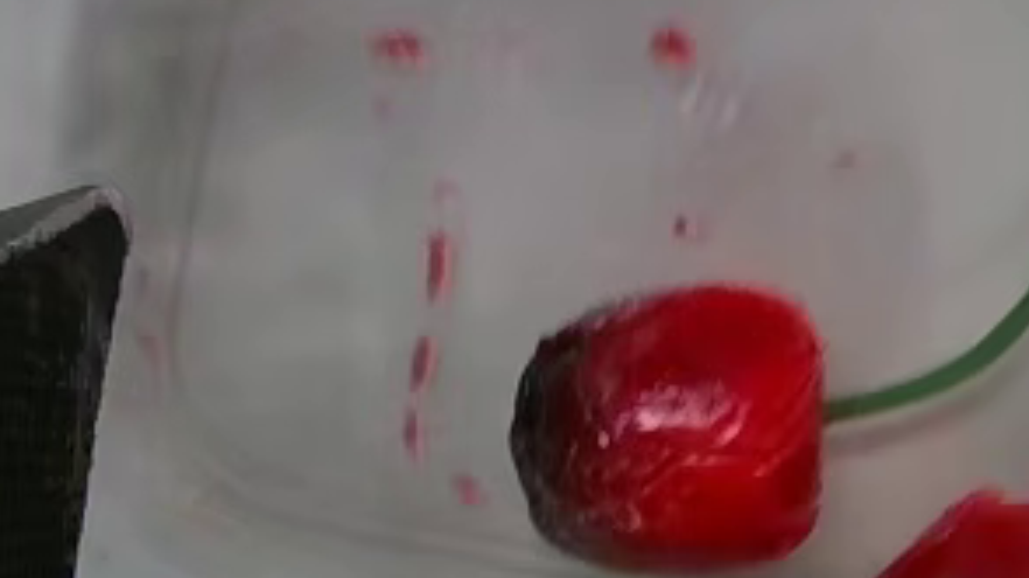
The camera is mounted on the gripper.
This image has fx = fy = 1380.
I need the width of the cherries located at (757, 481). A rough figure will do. About 3 centimeters, judging by the image.
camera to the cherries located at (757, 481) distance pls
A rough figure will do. The camera is 12 centimeters from the cherries located at (757, 481).
